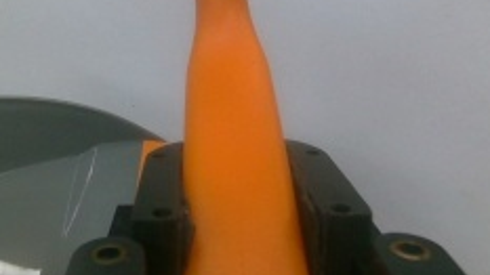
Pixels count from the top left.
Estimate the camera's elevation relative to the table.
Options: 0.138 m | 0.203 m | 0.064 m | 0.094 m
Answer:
0.138 m
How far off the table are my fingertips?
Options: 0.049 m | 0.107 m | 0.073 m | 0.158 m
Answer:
0.049 m
